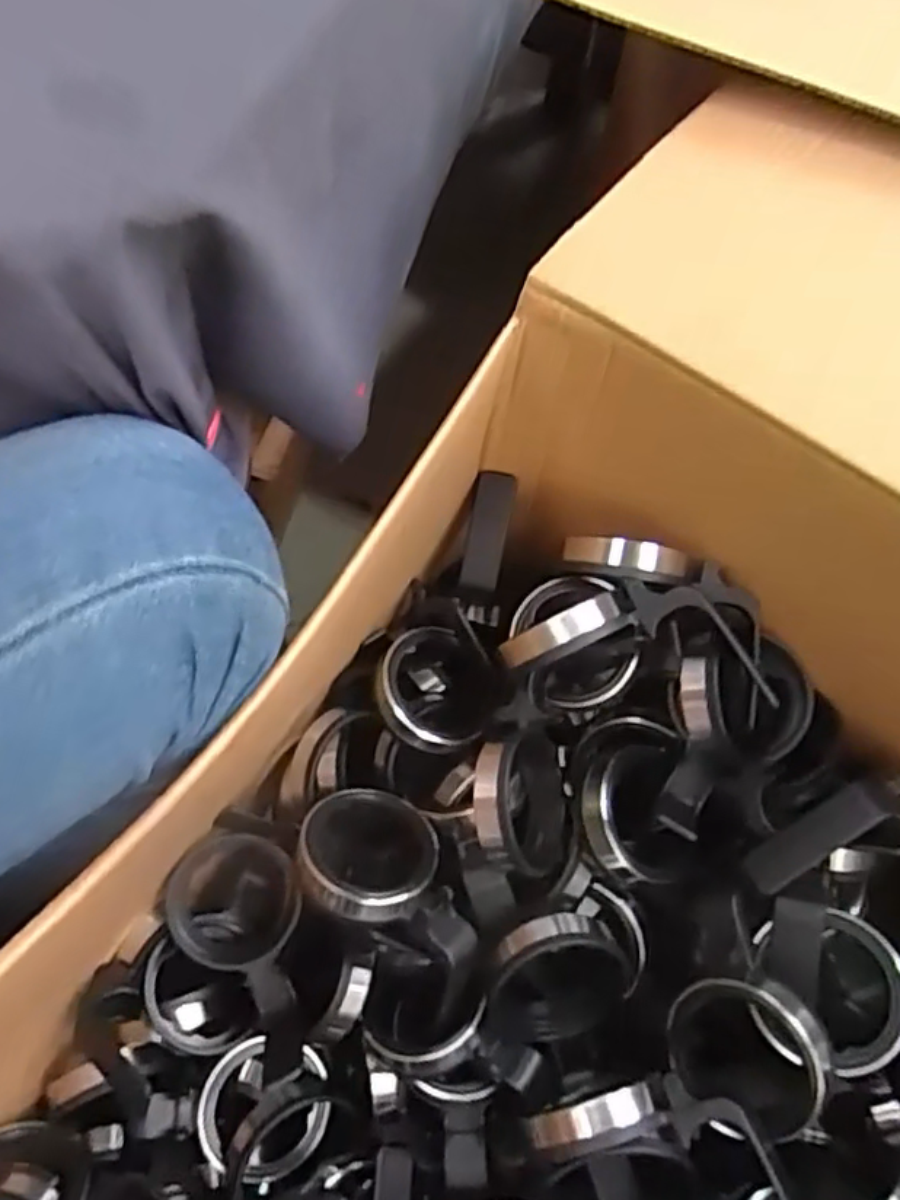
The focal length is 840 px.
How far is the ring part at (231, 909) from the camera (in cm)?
46.6
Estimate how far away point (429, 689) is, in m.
0.46
